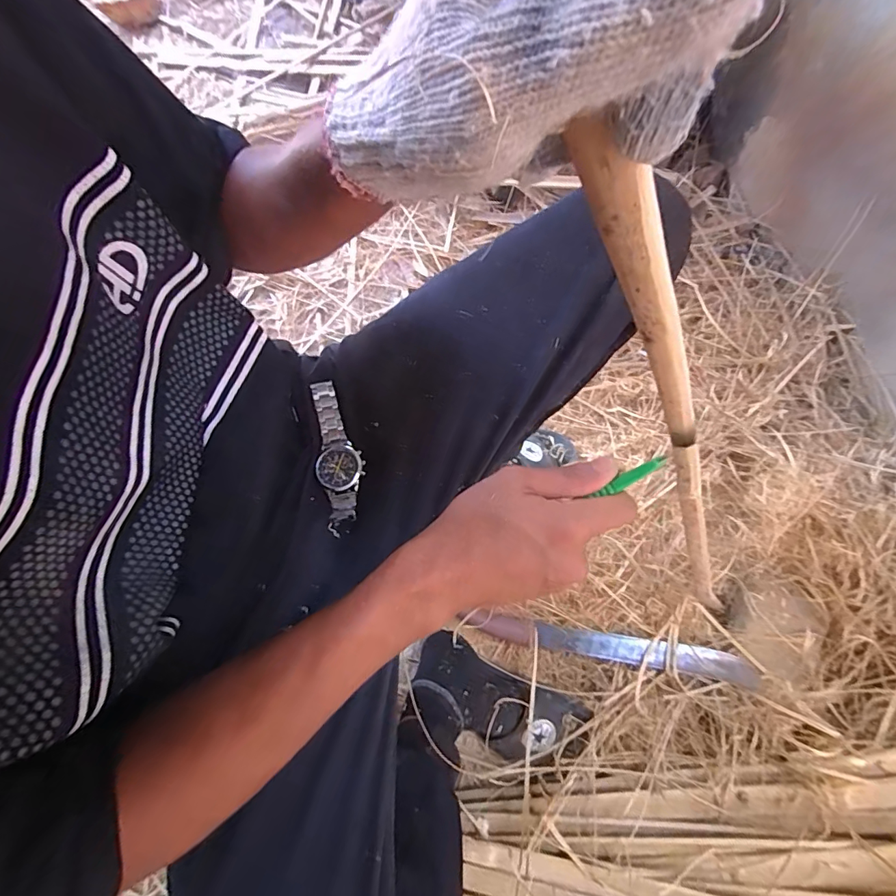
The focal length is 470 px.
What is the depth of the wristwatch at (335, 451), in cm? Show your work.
Edges: (330, 380), (338, 538)
True span ≈ 13.1 cm
Span in the image = sqrt((338 - 330)^2 + (538 - 380)^2) = 158 px
Distance from the camera = focal length * true span / span in the image = 470 * 13.1 / 158 = 39.0 cm
